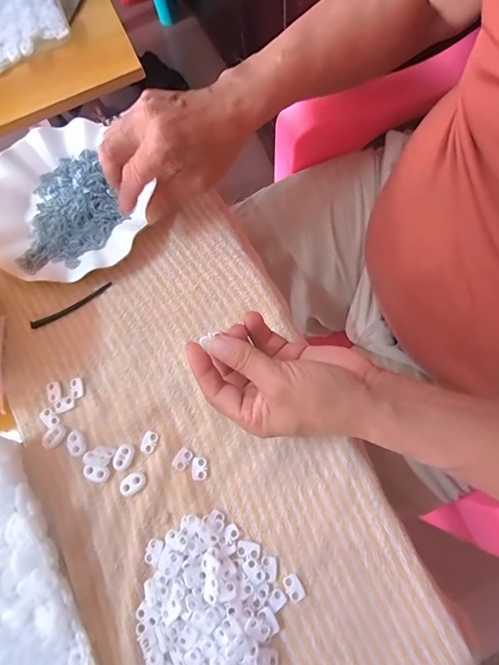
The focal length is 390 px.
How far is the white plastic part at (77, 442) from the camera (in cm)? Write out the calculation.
Endpoints: (76, 430), (76, 457)
Physical span ≈ 2.4 cm
Span in the image = 457 − 430 = 27 px
Distance from the camera = focal length × physical span / span in the image = 390 × 2.4 / 27 = 34.7 cm
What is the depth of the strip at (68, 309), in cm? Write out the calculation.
Endpoints: (30, 326), (111, 285)
Physical span ≈ 9.0 cm
Span in the image = √((111 − 30)² + (326 − 285)²) = 91 px
Distance from the camera = focal length × physical span / span in the image = 390 × 9.0 / 91 = 38.6 cm
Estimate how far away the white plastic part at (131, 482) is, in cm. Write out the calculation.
Endpoints: (120, 492), (145, 476)
Physical span ≈ 2.5 cm
Span in the image = √((145 − 120)² + (492 − 476)²) = 30 px
Distance from the camera = focal length × physical span / span in the image = 390 × 2.5 / 30 = 32.5 cm
